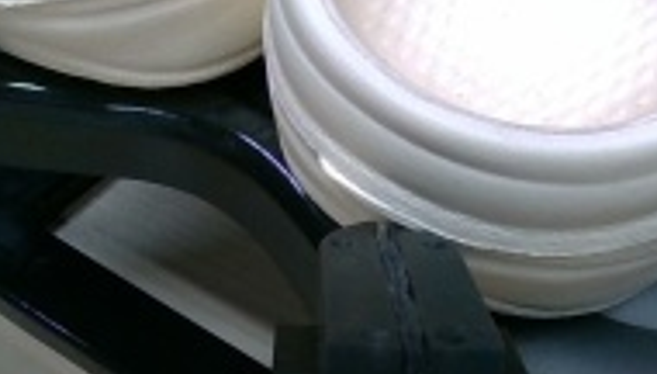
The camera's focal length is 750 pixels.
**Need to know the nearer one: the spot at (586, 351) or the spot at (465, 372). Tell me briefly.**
The spot at (465, 372) is in front.

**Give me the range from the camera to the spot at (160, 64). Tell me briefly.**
Approximately 144 mm.

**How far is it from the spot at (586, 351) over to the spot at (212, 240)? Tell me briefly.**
Just about 170 mm.

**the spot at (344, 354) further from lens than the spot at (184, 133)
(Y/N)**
N

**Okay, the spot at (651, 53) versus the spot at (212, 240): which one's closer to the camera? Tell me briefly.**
The spot at (651, 53), it seems.

